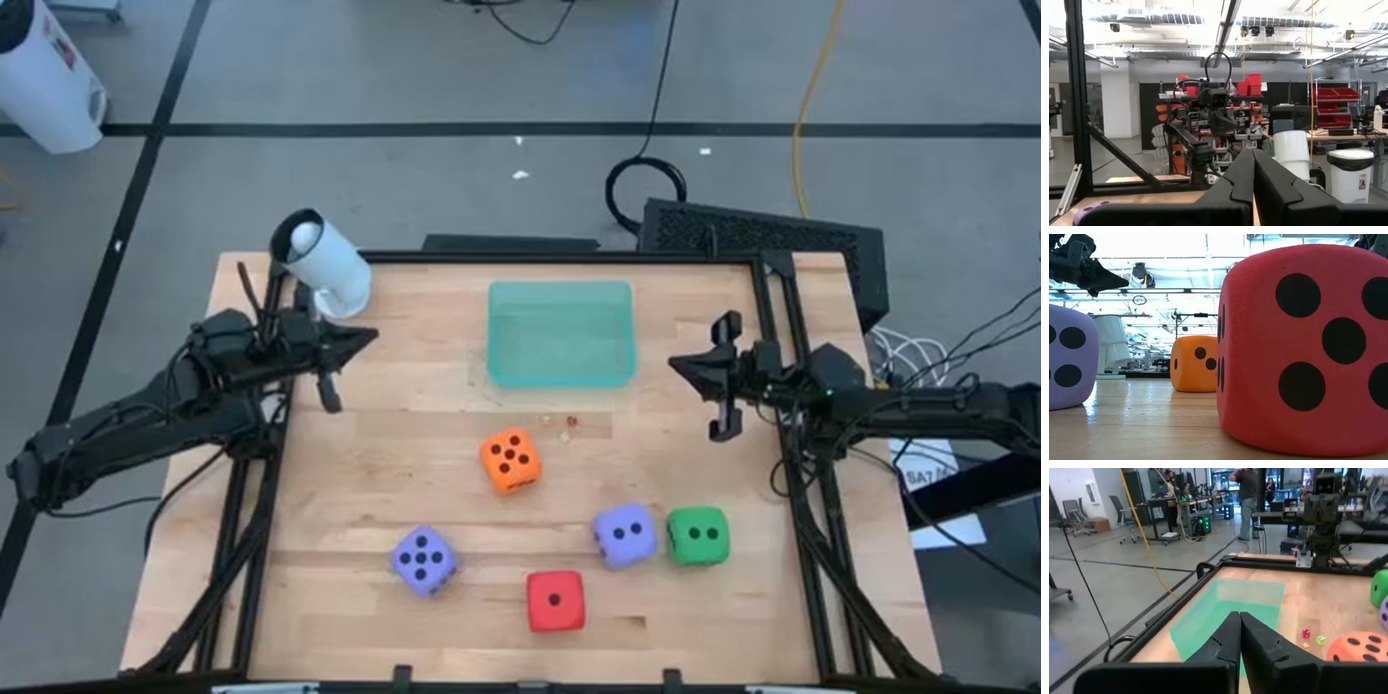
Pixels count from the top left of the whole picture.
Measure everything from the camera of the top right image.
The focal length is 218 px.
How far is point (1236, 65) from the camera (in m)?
4.86
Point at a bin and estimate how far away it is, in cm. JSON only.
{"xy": [1349, 170], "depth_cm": 209.2}
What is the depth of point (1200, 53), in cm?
478.0
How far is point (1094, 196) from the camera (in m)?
0.68
